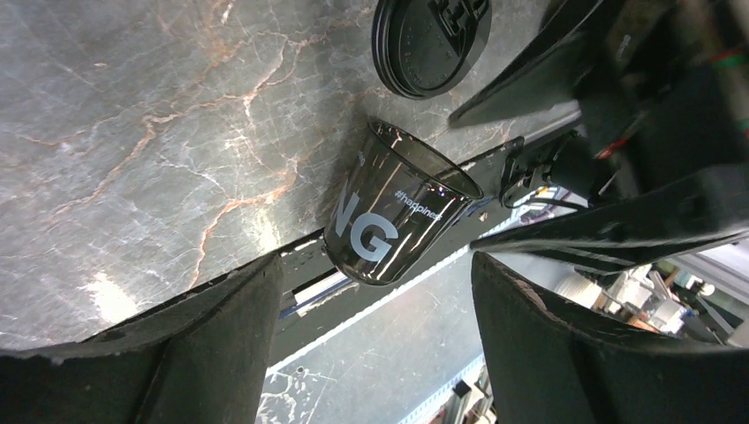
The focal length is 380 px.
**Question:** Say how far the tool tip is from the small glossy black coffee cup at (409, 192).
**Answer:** 7.7 centimeters.

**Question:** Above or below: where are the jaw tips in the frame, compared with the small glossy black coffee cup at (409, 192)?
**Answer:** Below.

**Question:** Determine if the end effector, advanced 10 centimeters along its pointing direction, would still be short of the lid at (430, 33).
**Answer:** Yes.

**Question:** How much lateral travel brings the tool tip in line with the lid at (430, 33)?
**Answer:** 3.4 centimeters to the right.

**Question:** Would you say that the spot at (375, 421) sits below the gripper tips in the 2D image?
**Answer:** Yes.

